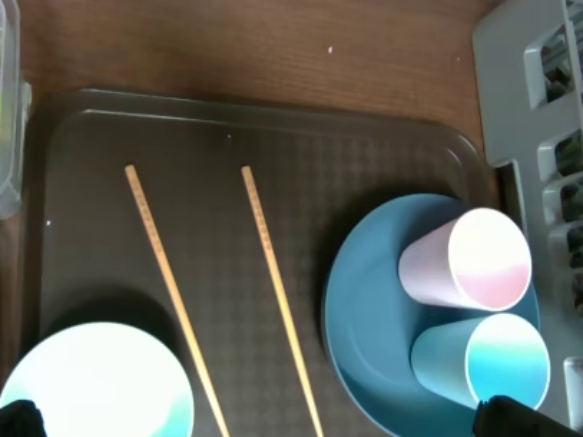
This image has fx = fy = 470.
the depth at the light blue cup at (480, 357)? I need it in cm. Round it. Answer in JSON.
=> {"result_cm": 37}
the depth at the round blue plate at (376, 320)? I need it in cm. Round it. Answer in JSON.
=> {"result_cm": 40}
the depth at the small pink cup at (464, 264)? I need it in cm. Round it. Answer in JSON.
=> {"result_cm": 36}
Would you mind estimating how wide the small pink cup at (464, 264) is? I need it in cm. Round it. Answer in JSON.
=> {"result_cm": 7}
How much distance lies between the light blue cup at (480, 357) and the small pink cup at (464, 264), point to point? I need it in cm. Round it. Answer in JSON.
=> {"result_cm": 8}
